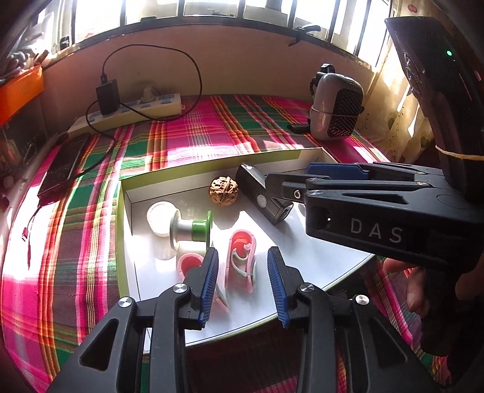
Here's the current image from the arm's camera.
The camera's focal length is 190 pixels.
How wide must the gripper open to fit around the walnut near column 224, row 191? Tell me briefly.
The walnut near column 224, row 191 has a width of 1.1 in.
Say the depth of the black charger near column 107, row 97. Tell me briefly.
The camera is separated from the black charger near column 107, row 97 by 9.6 in.
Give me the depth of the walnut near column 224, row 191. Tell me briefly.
The distance from the camera to the walnut near column 224, row 191 is 6.6 in.
